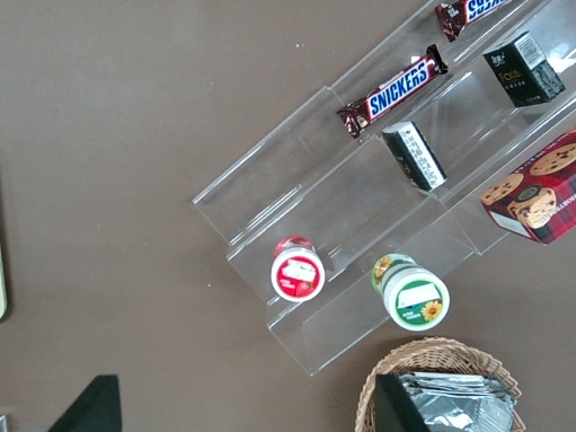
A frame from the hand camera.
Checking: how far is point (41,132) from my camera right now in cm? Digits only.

57.1

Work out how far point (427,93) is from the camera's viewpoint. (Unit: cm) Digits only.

56.5

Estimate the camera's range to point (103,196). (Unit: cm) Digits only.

59.0

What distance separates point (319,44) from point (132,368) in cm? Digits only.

51.0

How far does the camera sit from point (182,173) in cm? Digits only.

58.8

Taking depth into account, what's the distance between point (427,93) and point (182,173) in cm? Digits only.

32.9

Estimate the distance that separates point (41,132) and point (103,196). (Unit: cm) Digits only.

10.9

